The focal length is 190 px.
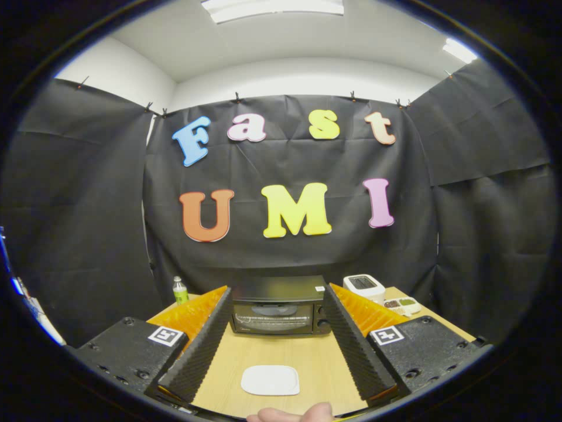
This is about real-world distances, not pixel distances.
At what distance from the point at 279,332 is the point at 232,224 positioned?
63.7cm

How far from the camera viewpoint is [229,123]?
1.04 m

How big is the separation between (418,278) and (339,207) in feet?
2.55

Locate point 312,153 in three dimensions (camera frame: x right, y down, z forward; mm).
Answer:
(180, -378, 1031)

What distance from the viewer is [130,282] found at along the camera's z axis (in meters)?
0.68

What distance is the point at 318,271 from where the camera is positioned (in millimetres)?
903

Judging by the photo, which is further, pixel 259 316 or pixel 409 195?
pixel 409 195

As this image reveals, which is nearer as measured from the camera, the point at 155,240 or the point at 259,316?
the point at 259,316

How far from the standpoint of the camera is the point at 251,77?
1.50m

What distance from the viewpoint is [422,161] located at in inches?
38.43

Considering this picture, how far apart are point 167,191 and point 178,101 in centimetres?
159.6

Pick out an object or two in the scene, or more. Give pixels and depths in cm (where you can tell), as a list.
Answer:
- wooden table (280, 351): 42.4 cm
- flat white square plate (270, 380)
- small green bottle (180, 289): 61.5 cm
- black toaster oven (279, 306): 49.7 cm
- white toaster (364, 287): 58.5 cm

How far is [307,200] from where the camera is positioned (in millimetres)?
985

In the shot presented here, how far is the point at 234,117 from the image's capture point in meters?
1.05

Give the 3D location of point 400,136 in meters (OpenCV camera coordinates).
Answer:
(0.819, -0.588, 1.002)

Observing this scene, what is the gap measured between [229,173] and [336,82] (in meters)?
1.50

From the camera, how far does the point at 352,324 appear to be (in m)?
0.08

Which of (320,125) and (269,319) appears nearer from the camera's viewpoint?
(269,319)
